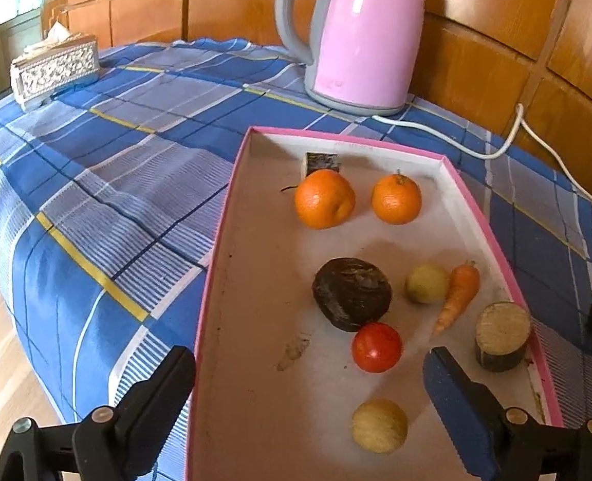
[request] Tell me the distance between the camera and the spot at (429, 232). Answer in centimetres.
[reply] Depth: 23.6 centimetres.
[request] Which is nearer in depth, the spot at (399, 188) or the spot at (399, 343)?
[reply] The spot at (399, 343).
[request] Which object, the spot at (178, 236) or the spot at (521, 175), has more distance to the camera?
[reply] The more distant is the spot at (521, 175).
[request] please estimate depth for the spot at (137, 278)
Answer in centimetres.
[reply] About 17.9 centimetres.
[request] How far do you reckon the spot at (178, 236) is from the spot at (316, 378) in centimetres?
[reply] It's about 13.0 centimetres.
[request] What's the range from the camera to the spot at (316, 378) in centimetres?
[reply] The depth is 14.9 centimetres.
